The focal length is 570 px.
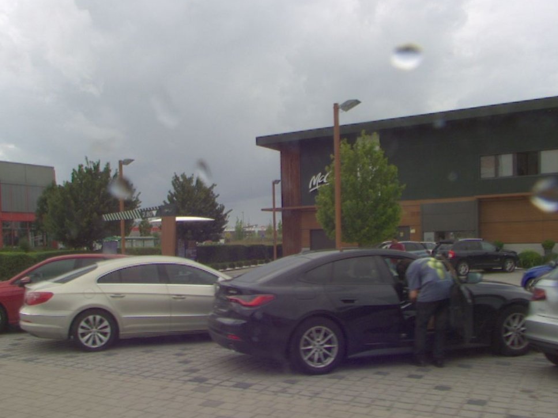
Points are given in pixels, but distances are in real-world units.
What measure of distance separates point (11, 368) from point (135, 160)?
2232 centimetres

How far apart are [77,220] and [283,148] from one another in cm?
1828

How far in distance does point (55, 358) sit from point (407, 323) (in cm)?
493

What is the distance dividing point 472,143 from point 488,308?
32.8 meters

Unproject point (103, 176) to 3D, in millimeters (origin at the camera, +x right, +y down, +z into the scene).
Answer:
(-10373, -1843, 32962)

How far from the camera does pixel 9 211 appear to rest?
6955cm

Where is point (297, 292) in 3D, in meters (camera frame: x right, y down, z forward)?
(0.20, 0.94, 6.55)

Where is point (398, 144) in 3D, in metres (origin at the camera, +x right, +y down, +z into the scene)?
(8.18, -4.23, 40.51)

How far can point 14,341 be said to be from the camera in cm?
923

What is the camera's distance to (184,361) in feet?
24.6

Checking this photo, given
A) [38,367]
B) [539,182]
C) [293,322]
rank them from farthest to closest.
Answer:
1. [539,182]
2. [38,367]
3. [293,322]

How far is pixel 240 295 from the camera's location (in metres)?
6.63

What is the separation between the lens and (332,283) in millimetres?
6877

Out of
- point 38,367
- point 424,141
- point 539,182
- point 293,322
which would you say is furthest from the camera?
point 424,141

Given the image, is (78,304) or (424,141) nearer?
(78,304)

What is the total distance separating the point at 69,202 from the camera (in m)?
31.9

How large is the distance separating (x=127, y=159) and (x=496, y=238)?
23.7m

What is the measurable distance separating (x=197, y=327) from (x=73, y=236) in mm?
25072

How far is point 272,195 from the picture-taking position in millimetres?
40754

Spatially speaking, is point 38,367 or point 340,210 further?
point 340,210

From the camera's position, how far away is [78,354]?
8028 mm

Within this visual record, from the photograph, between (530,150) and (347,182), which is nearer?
(347,182)

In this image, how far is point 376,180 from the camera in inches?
806
